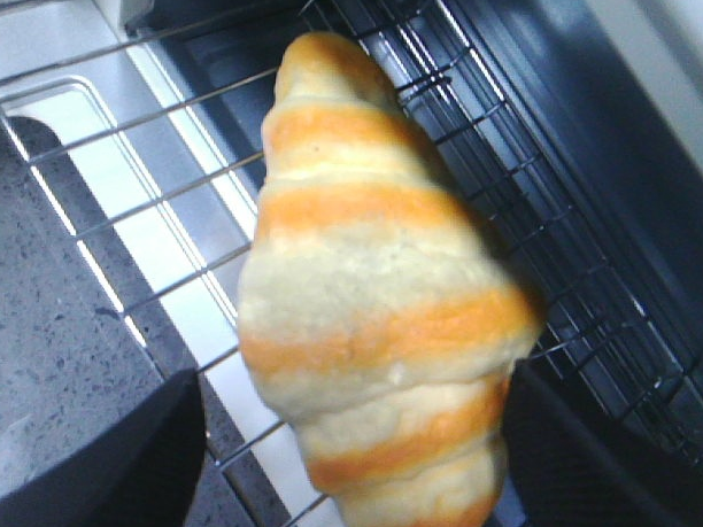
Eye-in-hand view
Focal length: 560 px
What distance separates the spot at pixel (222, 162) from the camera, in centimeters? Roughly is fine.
21
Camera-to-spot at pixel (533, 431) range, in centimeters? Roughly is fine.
10
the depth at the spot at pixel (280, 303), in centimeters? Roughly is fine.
13
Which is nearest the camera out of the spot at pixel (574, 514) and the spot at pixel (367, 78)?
spot at pixel (574, 514)
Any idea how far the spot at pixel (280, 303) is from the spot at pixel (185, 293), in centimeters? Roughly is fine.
7
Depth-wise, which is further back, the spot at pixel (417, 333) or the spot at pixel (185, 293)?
spot at pixel (185, 293)
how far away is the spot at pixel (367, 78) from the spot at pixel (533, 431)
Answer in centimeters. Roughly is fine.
11
